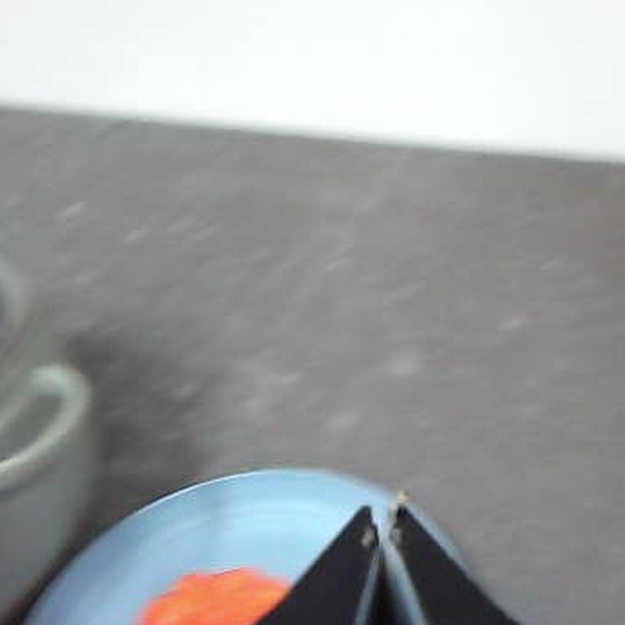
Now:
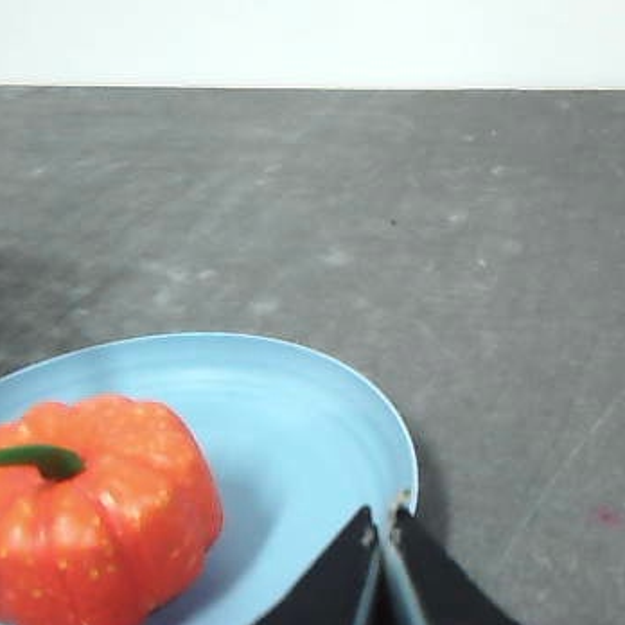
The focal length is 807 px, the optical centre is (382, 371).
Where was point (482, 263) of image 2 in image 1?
[533, 382]
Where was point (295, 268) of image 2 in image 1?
[369, 375]
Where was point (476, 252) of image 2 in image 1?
[529, 369]
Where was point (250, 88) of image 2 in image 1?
[320, 136]
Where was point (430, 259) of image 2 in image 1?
[487, 374]
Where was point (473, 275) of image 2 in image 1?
[525, 397]
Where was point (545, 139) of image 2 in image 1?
[595, 227]
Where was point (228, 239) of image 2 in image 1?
[310, 336]
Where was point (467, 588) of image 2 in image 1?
on the gripper
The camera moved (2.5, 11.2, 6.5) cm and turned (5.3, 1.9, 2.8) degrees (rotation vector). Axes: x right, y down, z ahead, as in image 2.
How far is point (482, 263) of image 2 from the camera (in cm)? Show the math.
Same point in image 1: (533, 382)
Lens distortion: small
Corrected for the turn = (533, 382) rotated by (-5.3, -1.9, -2.8) degrees = (508, 450)
Disparity in y = 450 − 263 = 187 px
Pixels from centre = 450 − 371 = 79 px
Depth = (focal length × move down − pixels from centre × move ahead) / disparity = (807 × 11.2 − 79 × 6.5) / 187 = (9038.4 − 513.5) / 187 = 8524.9 / 187 = 45.6 cm
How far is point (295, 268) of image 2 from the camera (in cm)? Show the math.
Same point in image 1: (369, 375)
Lens distortion: small
Corrected for the turn = (369, 375) rotated by (-5.3, -1.9, -2.8) degrees = (344, 451)
Disparity in y = 451 − 268 = 183 px
Pixels from centre = 451 − 371 = 80 px
Depth = (focal length × move down − pixels from centre × move ahead) / disparity = (807 × 11.2 − 80 × 6.5) / 183 = (9038.4 − 520) / 183 = 8518.4 / 183 = 46.5 cm
